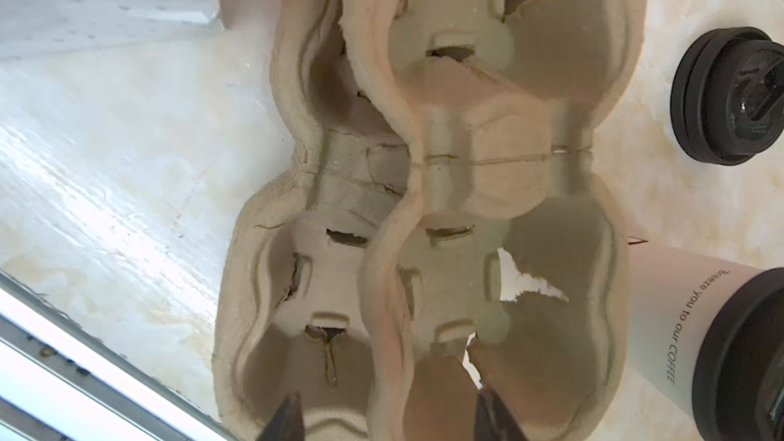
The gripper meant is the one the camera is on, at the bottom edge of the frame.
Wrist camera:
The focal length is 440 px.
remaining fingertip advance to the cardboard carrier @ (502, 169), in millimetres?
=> Close to 63 millimetres.
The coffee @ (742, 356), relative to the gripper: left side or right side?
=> Right, I think.
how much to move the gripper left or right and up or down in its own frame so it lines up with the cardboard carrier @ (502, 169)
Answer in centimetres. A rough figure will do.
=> Shift 4 centimetres right and 2 centimetres up.
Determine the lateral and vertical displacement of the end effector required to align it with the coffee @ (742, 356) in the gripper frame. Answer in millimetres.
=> The gripper should go 154 millimetres right and 68 millimetres down.
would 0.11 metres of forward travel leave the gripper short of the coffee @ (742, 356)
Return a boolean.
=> false
